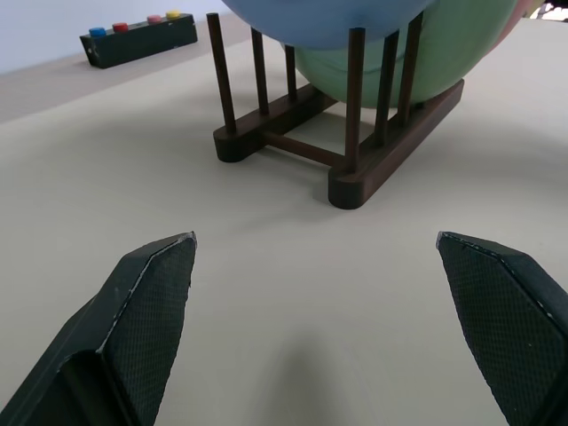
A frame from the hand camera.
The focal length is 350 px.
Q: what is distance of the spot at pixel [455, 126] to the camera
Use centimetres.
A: About 29 centimetres.
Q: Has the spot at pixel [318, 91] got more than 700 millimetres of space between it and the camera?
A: Nope.
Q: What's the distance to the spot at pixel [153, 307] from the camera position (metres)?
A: About 0.07 metres.
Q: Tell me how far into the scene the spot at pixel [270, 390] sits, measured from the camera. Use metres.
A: About 0.13 metres.
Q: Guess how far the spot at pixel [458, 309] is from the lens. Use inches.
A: About 4 inches.
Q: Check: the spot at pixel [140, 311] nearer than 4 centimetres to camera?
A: Nope.
